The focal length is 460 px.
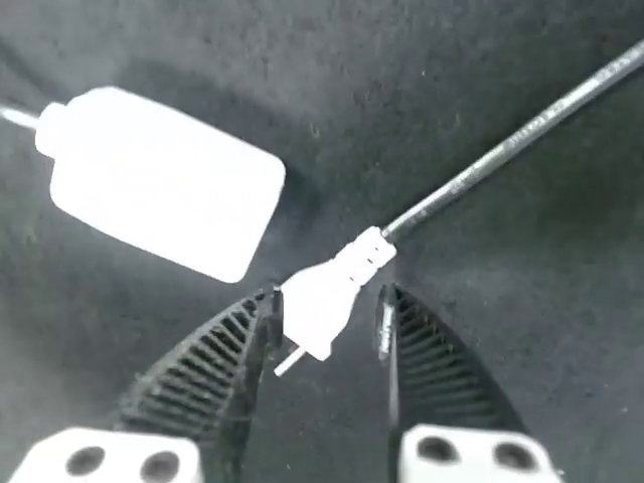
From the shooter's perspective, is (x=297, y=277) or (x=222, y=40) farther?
(x=297, y=277)

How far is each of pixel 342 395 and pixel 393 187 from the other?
77 millimetres

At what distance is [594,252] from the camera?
0.13 m

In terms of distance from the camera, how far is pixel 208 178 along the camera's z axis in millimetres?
104

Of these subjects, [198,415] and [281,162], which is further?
[281,162]

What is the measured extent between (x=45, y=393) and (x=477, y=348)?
15.2cm

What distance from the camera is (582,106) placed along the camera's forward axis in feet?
0.36

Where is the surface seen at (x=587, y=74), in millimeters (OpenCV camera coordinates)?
(63, -37, 106)

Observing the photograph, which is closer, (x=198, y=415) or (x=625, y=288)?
(x=198, y=415)

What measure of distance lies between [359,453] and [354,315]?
6.3 centimetres

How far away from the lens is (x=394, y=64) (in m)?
0.11

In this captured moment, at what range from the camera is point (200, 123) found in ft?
0.37

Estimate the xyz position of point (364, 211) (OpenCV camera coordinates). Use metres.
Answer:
(0.013, -0.006, 0.125)

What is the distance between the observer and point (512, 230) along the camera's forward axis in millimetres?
125

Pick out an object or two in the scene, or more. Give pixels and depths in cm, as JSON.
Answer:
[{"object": "socket", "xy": [165, 180], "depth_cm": 10.4}, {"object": "plug", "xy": [319, 298], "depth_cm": 12.6}]

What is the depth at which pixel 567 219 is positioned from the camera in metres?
0.12

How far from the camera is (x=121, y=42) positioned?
11.0cm

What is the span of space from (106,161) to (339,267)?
6.5 cm
